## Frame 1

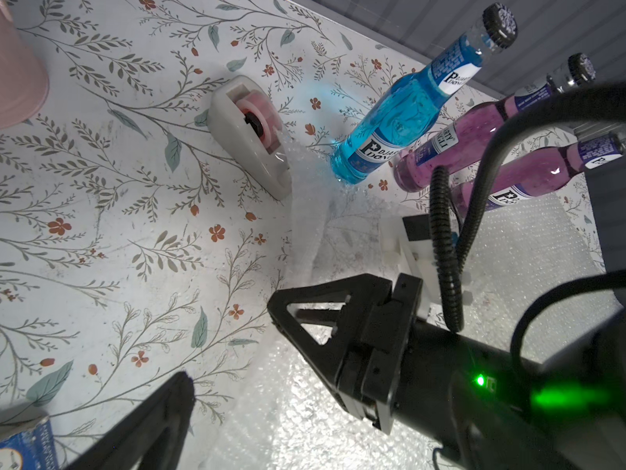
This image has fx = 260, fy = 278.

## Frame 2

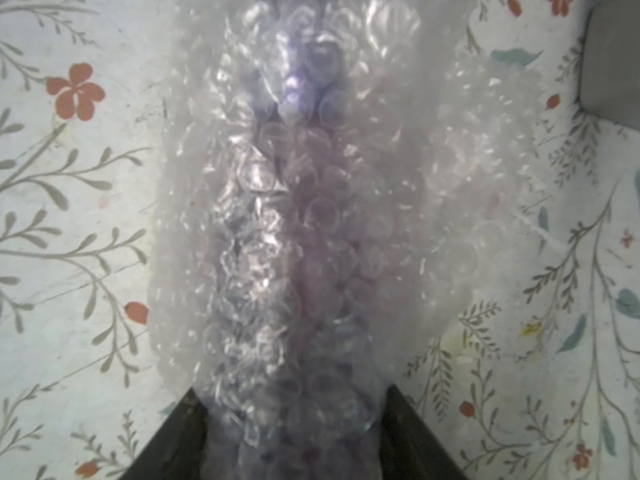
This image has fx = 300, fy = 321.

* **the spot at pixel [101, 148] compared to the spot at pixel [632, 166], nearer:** The spot at pixel [101, 148].
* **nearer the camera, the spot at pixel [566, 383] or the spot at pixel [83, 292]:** The spot at pixel [83, 292].
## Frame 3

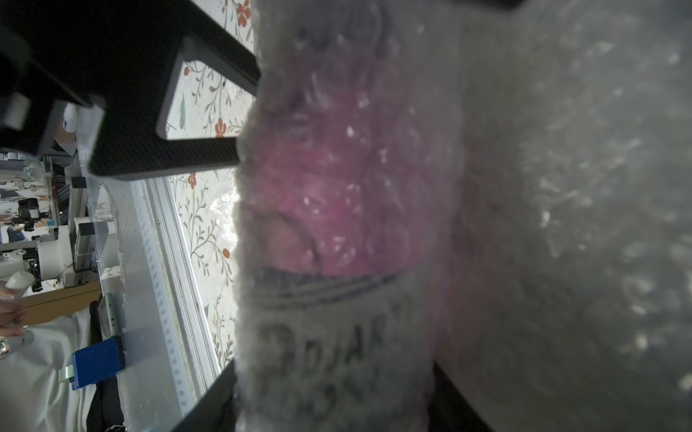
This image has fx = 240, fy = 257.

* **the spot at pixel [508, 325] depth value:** 3.1 inches.
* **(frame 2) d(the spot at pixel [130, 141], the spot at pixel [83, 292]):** 2.2 inches.
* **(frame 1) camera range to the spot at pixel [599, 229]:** 25.2 inches.
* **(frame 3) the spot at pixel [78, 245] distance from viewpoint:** 25.9 inches.
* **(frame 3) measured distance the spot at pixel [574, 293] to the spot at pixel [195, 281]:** 10.7 inches.
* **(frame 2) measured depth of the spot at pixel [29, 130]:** 3.7 inches.
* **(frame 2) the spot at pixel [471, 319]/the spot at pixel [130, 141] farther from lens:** The spot at pixel [471, 319].
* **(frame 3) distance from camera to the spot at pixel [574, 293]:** 2.7 inches.
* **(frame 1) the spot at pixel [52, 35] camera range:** 10.2 inches.
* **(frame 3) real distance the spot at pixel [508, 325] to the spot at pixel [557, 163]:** 1.9 inches.
